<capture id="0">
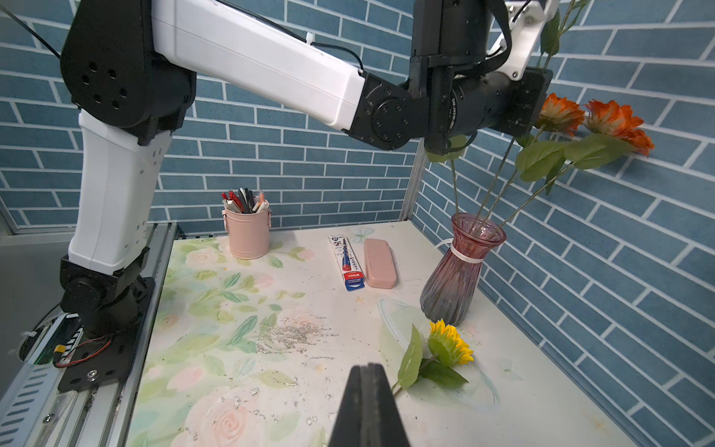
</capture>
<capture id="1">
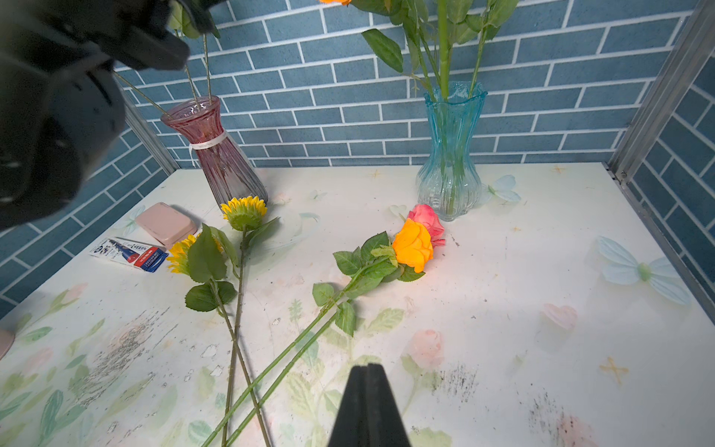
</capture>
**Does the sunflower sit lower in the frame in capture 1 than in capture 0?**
no

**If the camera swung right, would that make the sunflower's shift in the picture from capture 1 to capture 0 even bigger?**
no

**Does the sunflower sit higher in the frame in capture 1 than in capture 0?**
yes

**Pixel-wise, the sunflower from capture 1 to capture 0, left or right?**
right

